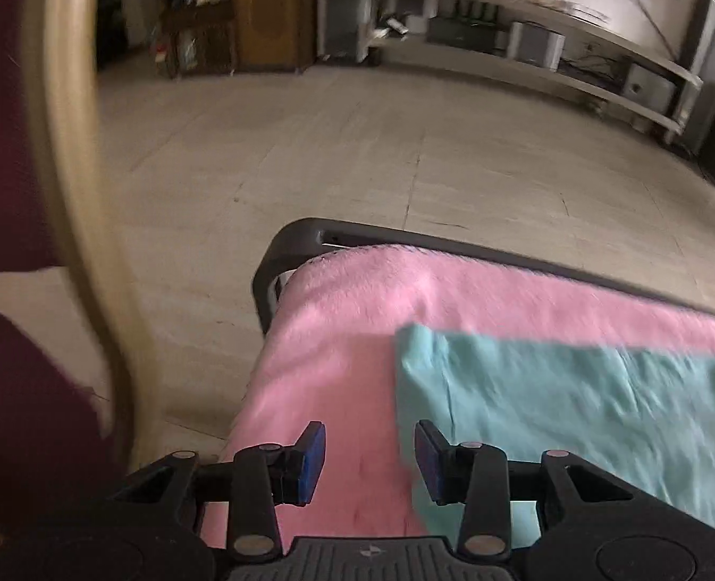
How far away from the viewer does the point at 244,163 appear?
111.6 centimetres

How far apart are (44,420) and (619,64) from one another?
2.408 metres

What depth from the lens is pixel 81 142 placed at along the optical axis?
0.133 meters

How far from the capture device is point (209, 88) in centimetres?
166.1

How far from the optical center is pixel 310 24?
1.644m

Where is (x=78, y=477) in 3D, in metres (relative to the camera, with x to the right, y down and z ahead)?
(-0.145, 0.090, 0.148)

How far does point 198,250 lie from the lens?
2.789 feet

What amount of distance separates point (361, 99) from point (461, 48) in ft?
2.091

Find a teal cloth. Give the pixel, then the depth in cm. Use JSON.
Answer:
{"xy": [582, 403], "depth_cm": 19.8}

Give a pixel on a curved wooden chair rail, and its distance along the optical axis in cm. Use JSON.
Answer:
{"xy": [82, 227], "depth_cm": 14.5}

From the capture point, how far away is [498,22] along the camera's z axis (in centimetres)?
154.6

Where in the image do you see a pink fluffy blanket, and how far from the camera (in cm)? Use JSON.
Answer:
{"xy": [348, 323], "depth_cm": 23.2}

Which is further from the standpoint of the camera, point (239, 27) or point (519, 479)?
point (239, 27)

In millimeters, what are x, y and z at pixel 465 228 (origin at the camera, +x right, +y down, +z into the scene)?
(262, -154, 931)

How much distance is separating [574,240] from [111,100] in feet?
7.718

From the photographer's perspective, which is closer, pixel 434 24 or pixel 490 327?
pixel 490 327

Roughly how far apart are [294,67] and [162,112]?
662 millimetres

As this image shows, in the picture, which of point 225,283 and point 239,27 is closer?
point 225,283

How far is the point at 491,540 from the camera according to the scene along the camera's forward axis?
55 mm

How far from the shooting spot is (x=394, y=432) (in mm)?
188
